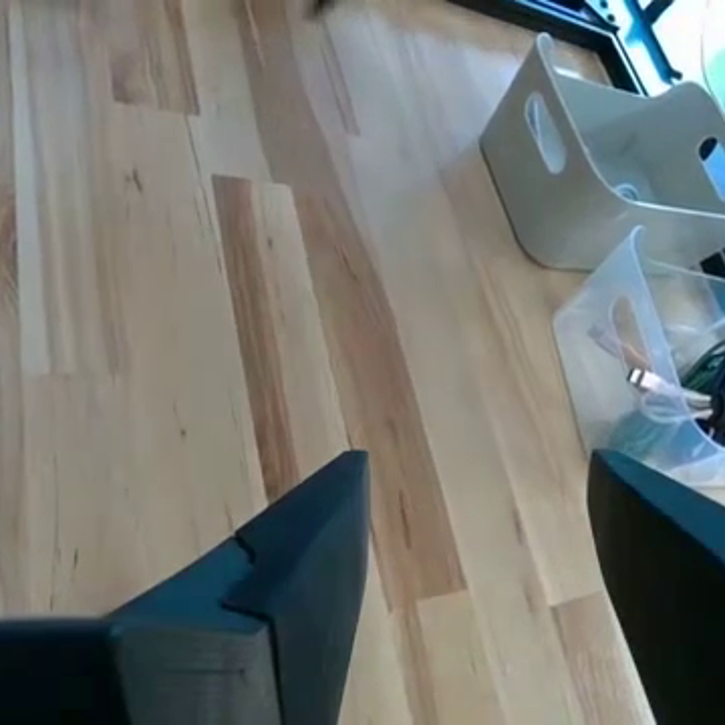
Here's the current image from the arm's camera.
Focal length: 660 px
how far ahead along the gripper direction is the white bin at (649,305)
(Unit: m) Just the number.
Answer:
0.239
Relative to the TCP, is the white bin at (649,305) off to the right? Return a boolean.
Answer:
True
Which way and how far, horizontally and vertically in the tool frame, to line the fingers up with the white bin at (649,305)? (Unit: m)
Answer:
0.106 right; 0.037 down
